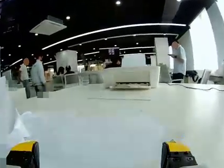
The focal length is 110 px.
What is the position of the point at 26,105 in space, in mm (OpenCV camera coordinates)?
(-430, 104, 441)

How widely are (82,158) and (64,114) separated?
8.78 inches

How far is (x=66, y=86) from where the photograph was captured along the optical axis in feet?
9.676

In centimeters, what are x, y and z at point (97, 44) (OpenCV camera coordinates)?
(-71.7, -212.6, 575.4)

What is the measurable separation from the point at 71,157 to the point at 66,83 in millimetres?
3052

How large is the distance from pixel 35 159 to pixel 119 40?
19.424 ft

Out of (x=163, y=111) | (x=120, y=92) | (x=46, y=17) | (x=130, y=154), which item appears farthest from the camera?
(x=46, y=17)

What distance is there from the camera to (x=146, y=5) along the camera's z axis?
2583 millimetres

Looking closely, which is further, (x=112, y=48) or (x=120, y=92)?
(x=112, y=48)

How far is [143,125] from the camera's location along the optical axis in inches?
9.30

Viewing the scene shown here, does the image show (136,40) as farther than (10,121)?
Yes

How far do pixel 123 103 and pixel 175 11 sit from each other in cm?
384.7

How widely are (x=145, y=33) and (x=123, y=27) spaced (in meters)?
1.421

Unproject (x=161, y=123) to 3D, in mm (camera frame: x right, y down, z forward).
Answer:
(120, 91, 239)

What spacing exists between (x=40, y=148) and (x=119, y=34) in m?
5.483

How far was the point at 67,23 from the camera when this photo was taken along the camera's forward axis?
3340mm

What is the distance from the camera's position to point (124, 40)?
5482mm

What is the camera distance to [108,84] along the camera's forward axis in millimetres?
824

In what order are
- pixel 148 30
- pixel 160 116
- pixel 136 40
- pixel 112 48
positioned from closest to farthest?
pixel 160 116, pixel 112 48, pixel 148 30, pixel 136 40

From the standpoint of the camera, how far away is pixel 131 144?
0.168 metres

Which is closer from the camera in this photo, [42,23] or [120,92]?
[120,92]

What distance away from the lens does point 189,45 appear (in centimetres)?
356.2

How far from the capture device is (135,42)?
18.369 ft
